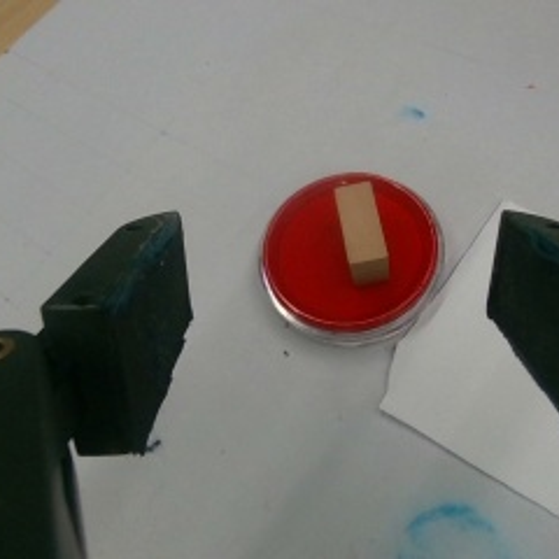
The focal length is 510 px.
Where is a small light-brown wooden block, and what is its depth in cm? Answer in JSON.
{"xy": [366, 255], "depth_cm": 18.9}
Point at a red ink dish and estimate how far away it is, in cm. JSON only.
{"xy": [352, 315], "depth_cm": 20.5}
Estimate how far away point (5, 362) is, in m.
0.070
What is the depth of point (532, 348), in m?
0.098
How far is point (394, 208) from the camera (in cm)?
22.3
